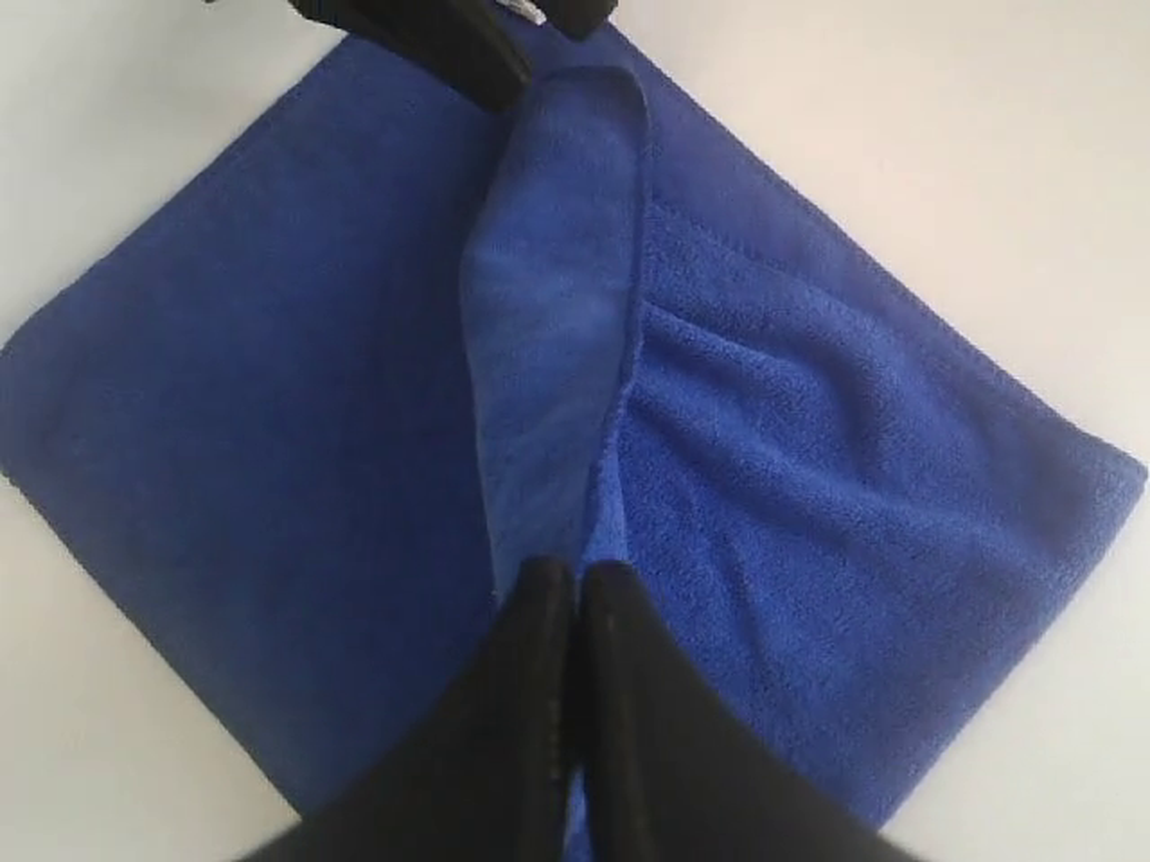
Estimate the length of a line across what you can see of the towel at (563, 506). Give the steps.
Actual size ≈ 34.3 cm
Opposite edges: (183, 190), (908, 793)
Apparent size = sqrt((908 - 183)^2 + (793 - 190)^2) = 943 px
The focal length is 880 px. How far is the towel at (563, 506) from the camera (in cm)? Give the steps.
Depth = focal length * actual size / apparent size = 880 * 34.3 / 943 = 32.0 cm
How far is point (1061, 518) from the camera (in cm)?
30.4
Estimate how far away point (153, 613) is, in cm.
32.1
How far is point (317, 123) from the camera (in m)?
0.352
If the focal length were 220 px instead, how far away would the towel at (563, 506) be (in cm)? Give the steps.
Depth = focal length * actual size / apparent size = 220 * 34.3 / 943 = 8.0 cm
